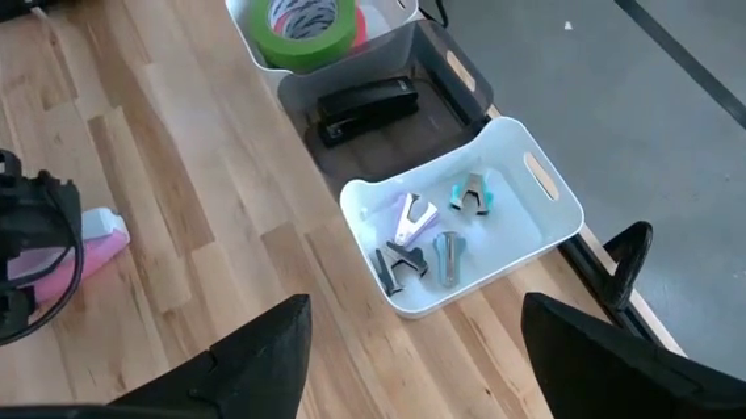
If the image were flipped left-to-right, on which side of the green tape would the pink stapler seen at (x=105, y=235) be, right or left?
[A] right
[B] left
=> A
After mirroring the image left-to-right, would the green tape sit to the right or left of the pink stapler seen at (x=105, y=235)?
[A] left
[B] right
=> A
